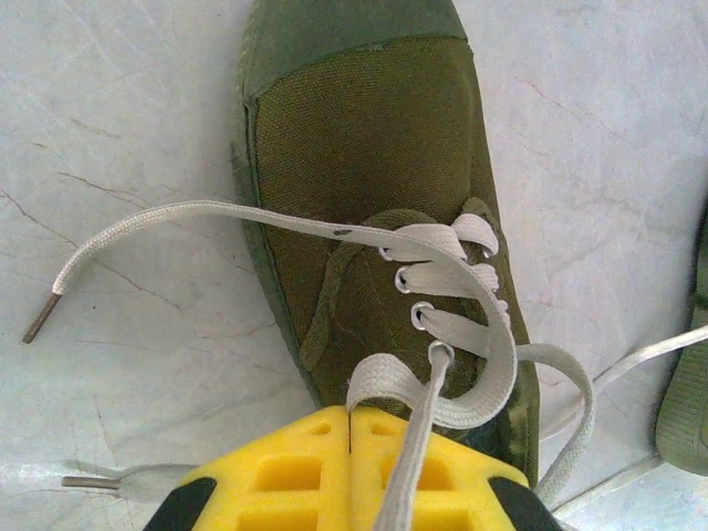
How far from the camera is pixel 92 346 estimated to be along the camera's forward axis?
13.9cm

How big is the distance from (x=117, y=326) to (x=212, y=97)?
0.084 m

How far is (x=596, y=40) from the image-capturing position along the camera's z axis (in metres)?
0.255

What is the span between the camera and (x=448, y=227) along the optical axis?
12.5cm

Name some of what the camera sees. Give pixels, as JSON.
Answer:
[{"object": "lace", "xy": [220, 207]}]

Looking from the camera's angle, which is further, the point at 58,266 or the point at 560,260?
the point at 560,260

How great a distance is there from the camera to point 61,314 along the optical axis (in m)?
0.134

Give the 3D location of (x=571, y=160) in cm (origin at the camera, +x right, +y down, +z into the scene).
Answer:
(13.3, -6.3, 25.6)

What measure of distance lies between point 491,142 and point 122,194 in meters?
0.172

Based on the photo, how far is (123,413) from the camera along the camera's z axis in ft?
0.479

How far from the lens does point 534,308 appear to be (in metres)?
0.254

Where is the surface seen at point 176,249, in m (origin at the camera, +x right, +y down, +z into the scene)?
(-0.059, -0.006, 0.149)

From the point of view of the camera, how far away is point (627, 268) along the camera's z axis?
303 mm

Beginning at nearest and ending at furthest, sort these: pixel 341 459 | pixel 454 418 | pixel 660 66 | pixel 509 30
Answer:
pixel 341 459, pixel 454 418, pixel 509 30, pixel 660 66

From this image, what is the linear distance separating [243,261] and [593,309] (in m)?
0.239

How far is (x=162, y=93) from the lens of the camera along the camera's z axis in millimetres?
141

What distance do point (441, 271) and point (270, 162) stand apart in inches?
2.45

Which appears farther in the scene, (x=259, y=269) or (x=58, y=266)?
(x=259, y=269)
